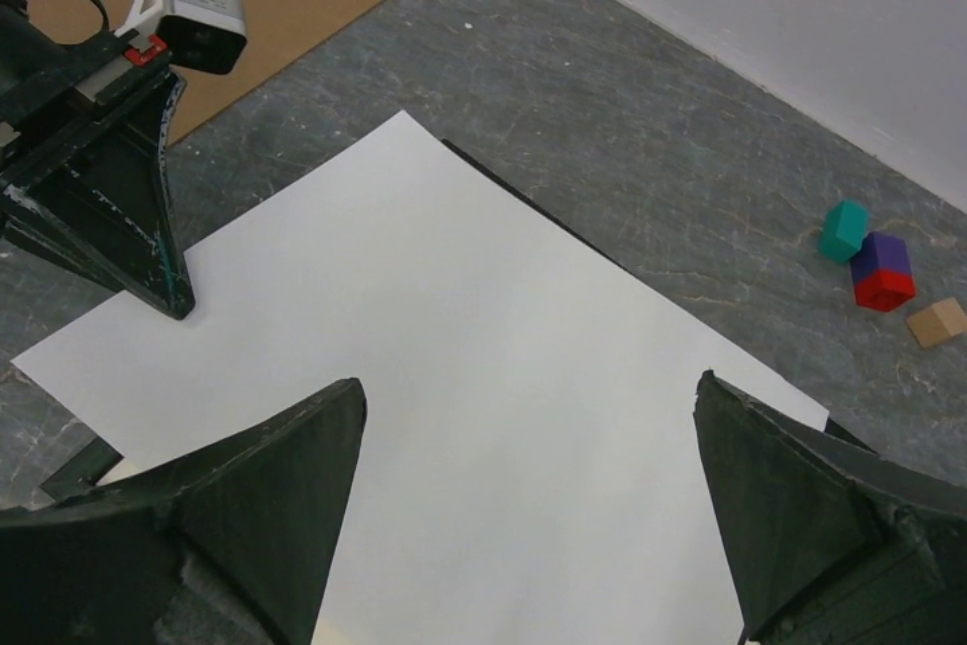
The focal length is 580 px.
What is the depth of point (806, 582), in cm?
8.8
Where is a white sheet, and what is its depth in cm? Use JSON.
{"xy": [531, 536], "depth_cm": 35.7}
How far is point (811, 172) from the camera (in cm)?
55.9
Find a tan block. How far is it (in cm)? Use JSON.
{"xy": [938, 323], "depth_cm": 47.9}
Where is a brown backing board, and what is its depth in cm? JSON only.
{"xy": [289, 26], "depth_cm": 48.7}
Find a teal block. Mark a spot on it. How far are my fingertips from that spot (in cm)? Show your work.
Where the fingertips would meet: at (528, 390), depth ≈ 15.0 cm
Teal block: at (848, 221), depth ≈ 50.5 cm
Forward = object depth - fingertip depth = 50.5 - 15.0 = 35.5 cm
Right of the fingertips ≈ 27.6 cm
Down from the fingertips ≈ -10.7 cm
Straight-line distance = √(forward² + right² + down²) = √(35.5² + 27.6² + (-10.7)²) = 46.2 cm
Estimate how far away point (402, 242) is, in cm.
42.3
